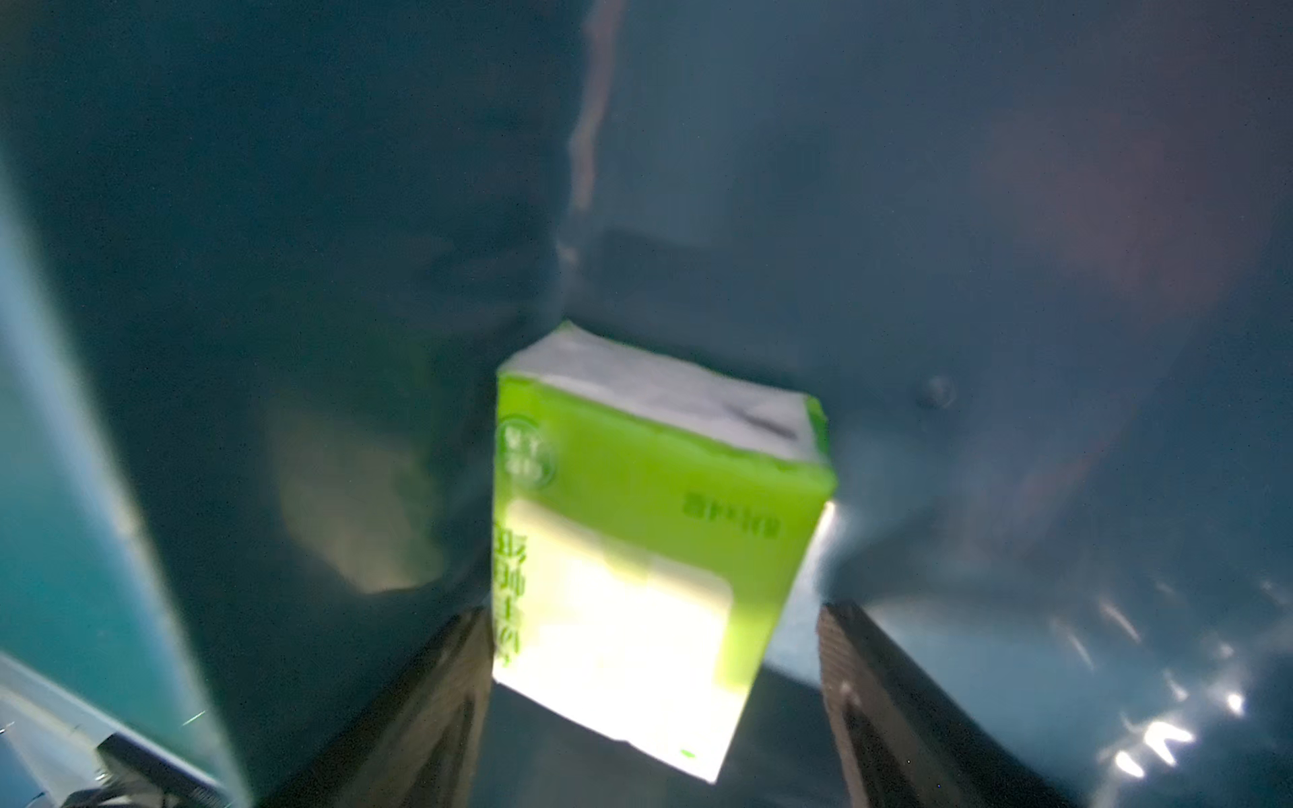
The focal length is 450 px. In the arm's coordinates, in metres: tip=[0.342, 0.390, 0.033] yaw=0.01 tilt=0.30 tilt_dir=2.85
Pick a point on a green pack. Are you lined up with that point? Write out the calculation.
Green pack: at (667, 478)
Spot straight below the gripper: (647, 643)
Offset right in the image ~ 0.006 m
Offset up in the image ~ 0.046 m
Image right, in the arm's axes = (cos(yaw), sin(yaw)) = (cos(0.01), sin(0.01)) = (1.000, 0.010)
Image up, in the arm's axes = (-sin(yaw), cos(yaw)) = (-0.010, 1.000)
Move = offset right * image right + offset up * image up = 0.006 * (1.000, 0.010) + 0.046 * (-0.010, 1.000) = (0.006, 0.046) m
Goal = tip + move = (0.342, 0.390) + (0.006, 0.046) = (0.348, 0.436) m
Length of the move = sqrt(0.006**2 + 0.046**2) = 0.046 m
Lined up (within 0.02 m)? 0.046 >= 0.02, so no
